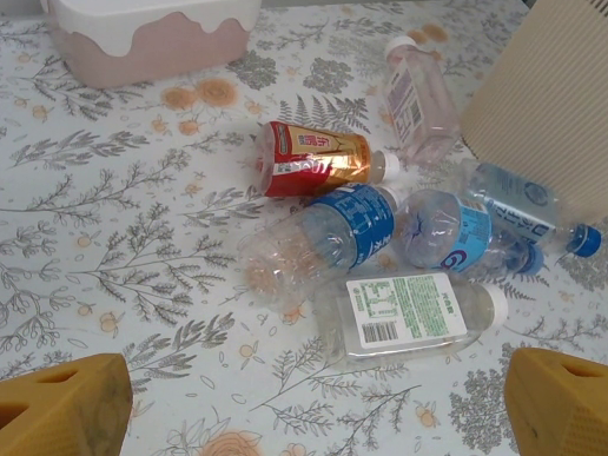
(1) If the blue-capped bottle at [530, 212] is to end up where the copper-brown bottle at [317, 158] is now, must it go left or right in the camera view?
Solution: Left
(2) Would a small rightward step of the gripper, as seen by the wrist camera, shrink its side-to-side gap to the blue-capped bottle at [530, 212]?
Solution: Yes
